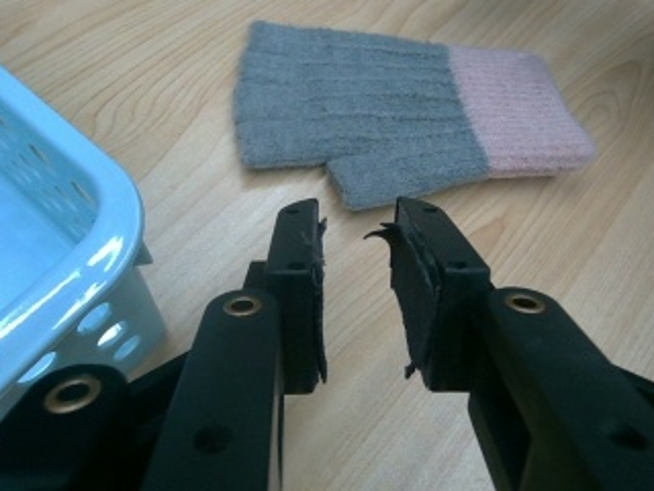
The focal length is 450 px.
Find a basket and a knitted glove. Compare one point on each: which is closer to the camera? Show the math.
Basket: at (25, 301), depth ≈ 7.1 cm
Knitted glove: at (422, 117), depth ≈ 20.6 cm
Compare the depths: 7.1 < 20.6
Closer: basket
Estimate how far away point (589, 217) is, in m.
0.202
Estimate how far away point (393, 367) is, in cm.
15.9
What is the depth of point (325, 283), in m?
0.171
